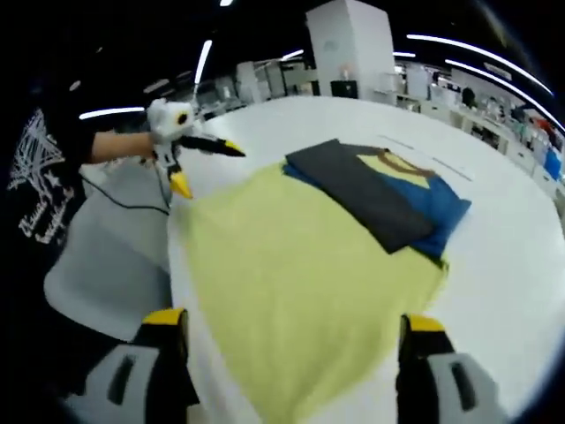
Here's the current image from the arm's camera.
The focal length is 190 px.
range the point at (290,175) to the point at (265,316) (centimetres): 25.3
the point at (265,316) observed depth (centimetres): 16.1
the point at (342,275) z-depth (centimetres): 17.9
camera depth of the point at (290,175) (centimetres): 33.6
the point at (244,129) or the point at (199,296) nearer camera: point at (199,296)
straight-line distance the point at (229,91) to the point at (342,275) (centimetres): 653.0
